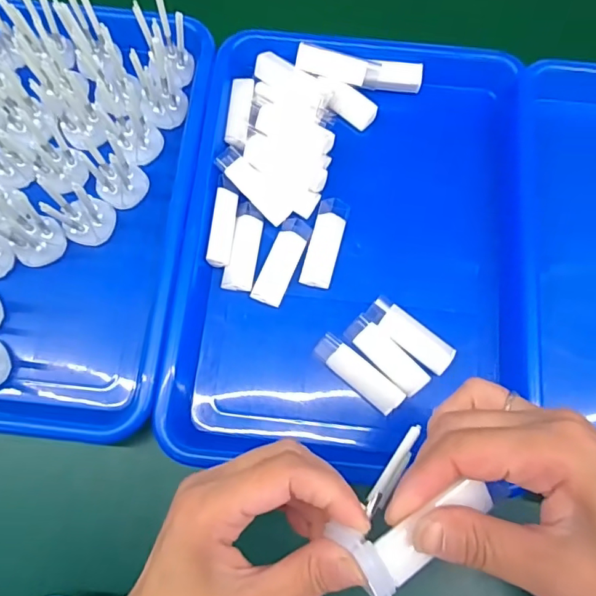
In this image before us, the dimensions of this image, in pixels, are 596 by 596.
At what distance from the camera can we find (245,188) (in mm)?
361

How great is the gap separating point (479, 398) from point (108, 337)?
10.03 inches

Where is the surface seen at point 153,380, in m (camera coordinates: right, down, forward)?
(-0.094, 0.053, 0.319)

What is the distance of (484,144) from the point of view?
0.40 m

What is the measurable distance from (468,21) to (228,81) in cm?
167.5

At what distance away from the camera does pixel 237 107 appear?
386 mm

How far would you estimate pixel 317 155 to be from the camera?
1.210ft

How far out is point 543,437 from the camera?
0.18m

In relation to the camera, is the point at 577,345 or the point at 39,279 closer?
the point at 39,279

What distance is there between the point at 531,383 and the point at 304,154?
0.23 metres

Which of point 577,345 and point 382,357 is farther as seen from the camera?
point 577,345

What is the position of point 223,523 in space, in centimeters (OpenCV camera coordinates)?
(-3.0, 9.1, 19.9)

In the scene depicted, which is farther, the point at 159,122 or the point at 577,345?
the point at 577,345

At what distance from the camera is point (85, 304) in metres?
0.36

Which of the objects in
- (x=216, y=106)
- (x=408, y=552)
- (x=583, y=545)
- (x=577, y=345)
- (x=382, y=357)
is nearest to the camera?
(x=583, y=545)

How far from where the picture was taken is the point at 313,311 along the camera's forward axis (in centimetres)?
35.7

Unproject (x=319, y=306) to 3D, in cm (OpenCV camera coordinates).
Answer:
(1.5, 0.7, 35.8)

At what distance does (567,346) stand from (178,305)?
0.37 meters

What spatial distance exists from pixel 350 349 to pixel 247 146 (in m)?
0.17

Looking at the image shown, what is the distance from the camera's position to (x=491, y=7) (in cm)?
162.8

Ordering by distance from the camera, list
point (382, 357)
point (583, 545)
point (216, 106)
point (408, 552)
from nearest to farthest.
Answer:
point (583, 545) → point (408, 552) → point (382, 357) → point (216, 106)

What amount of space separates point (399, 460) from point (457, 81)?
313 millimetres

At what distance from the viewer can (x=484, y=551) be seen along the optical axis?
0.607 ft
